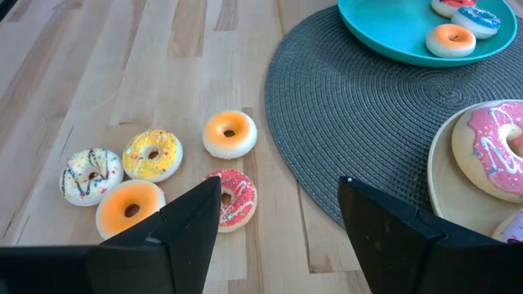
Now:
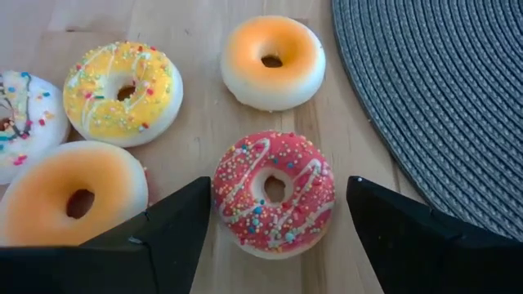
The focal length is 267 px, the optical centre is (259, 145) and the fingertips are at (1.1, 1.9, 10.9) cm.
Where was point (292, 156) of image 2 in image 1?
[232, 180]
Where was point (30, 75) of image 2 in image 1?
[106, 149]
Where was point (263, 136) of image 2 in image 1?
[218, 172]
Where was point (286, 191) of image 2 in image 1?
[230, 197]
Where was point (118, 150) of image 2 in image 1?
[151, 183]
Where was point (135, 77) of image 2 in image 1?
[158, 147]
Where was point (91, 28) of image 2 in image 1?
[132, 121]
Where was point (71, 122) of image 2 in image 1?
[125, 171]
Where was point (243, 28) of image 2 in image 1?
[214, 117]
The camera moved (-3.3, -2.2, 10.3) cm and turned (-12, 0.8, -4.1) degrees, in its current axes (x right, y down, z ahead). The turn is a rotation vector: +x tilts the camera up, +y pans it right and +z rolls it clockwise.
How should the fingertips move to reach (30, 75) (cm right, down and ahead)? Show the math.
Same point in image 1: (106, 149)
Lens distortion: small
Corrected for the turn = (106, 149) rotated by (12, -0.8, 4.1) degrees = (99, 81)
Parallax in x = 99 - 30 = 69 px
Pixels from centre = 99 - 259 = -160 px
Depth = (focal length * move right - pixels from centre * move ahead) / parallax = (267 * (-3.3) - (-160) * 10.3) / 69 = (-881.1 - (-1648)) / 69 = 766.9 / 69 = 11.1 cm
Right of the camera = (x - centre x) * depth / focal length = (30 - 259) * 11.1 / 267 = -9.5 cm
Down from the camera = (y - centre y) * depth / focal length = (75 - 145) * 11.1 / 267 = -2.9 cm
Offset = (right, down, depth) - fingertips = (-9.5, -2.9, 11.1) - (1.1, 1.9, 10.9) = (-10.6, -4.8, 0.2) cm
Between the fingers? no
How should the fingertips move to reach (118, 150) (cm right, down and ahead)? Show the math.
Same point in image 1: (151, 183)
Lens distortion: small
Corrected for the turn = (151, 183) rotated by (12, -0.8, 4.1) degrees = (147, 119)
Parallax in y = 119 - 150 = -31 px
Pixels from centre = 119 - 145 = -26 px
Depth = (focal length * move down - pixels from centre * move ahead) / parallax = (267 * (-2.2) - (-26) * 10.3) / (-31) = (-587.4 - (-267.8)) / (-31) = -319.6 / (-31) = 10.3 cm
Right of the camera = (x - centre x) * depth / focal length = (118 - 259) * 10.3 / 267 = -5.4 cm
Down from the camera = (y - centre y) * depth / focal length = (150 - 145) * 10.3 / 267 = 0.2 cm
Offset = (right, down, depth) - fingertips = (-5.4, 0.2, 10.3) - (1.1, 1.9, 10.9) = (-6.5, -1.7, -0.6) cm
Between the fingers? no
